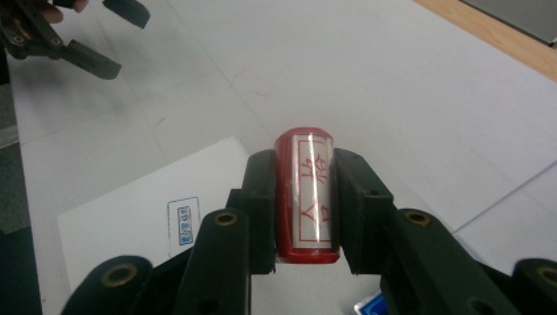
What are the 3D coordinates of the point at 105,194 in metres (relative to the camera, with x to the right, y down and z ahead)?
(-0.137, 0.030, 0.227)

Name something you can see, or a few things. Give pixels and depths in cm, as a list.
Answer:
- red stamp [308, 190]: 8.7 cm

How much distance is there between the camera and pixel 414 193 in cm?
23.0

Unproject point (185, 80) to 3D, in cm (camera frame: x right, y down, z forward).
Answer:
(-9.9, -8.2, 30.6)

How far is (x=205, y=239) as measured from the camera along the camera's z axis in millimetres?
62

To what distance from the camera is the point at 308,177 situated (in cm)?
8.9

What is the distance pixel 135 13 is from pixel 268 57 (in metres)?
0.14

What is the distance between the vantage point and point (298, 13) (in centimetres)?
38.1

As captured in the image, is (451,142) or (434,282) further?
(451,142)

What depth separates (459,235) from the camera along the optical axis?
8.28 inches

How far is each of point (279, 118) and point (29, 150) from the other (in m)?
0.23

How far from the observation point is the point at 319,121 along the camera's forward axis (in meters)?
0.27

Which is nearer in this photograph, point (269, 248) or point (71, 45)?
point (269, 248)

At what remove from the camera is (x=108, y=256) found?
0.655 ft

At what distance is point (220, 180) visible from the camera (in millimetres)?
234

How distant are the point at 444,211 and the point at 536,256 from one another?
0.210 feet

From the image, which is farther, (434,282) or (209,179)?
(209,179)

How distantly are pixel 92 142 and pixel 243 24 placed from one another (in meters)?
0.23
